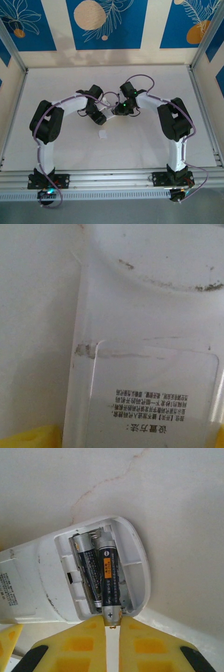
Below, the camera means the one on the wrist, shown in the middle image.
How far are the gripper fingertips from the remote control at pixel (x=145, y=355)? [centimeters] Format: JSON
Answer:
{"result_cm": 4.0}
